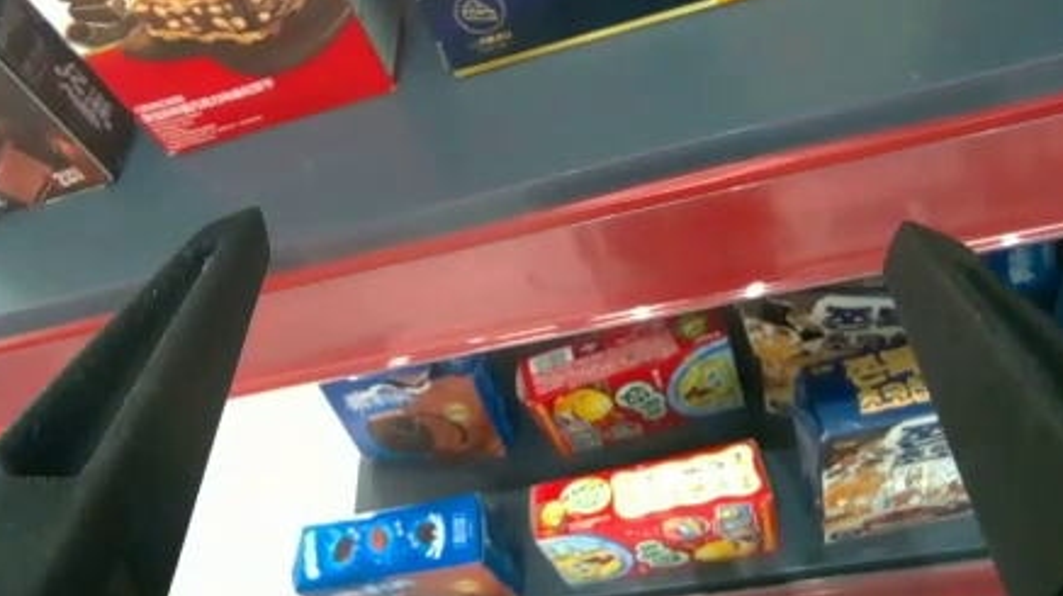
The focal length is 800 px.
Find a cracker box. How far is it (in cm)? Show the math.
Position in the image: (672, 512)
Endpoints: (538, 542), (772, 493)
Apparent span = sqrt((772 - 538)**2 + (542 - 493)**2) = 239 px
Real span ~ 14.5 cm
Distance from the camera = focal length * real span / apparent span = 800 * 14.5 / 239 = 48.5 cm
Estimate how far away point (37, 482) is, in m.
0.078
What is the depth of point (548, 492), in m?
0.511
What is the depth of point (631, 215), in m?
0.216
